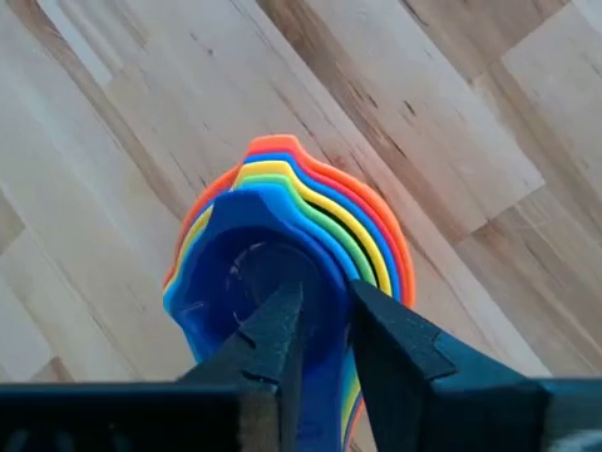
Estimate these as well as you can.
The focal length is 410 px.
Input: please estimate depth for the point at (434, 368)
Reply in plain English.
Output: The point at (434, 368) sits about 0.06m away.
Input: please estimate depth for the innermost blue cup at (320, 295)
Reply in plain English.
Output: The innermost blue cup at (320, 295) sits about 0.12m away.
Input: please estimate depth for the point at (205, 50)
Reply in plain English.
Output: The point at (205, 50) sits about 0.19m away.
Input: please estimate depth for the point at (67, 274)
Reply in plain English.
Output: The point at (67, 274) sits about 0.23m away.
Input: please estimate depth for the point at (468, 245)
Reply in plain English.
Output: The point at (468, 245) sits about 0.17m away.
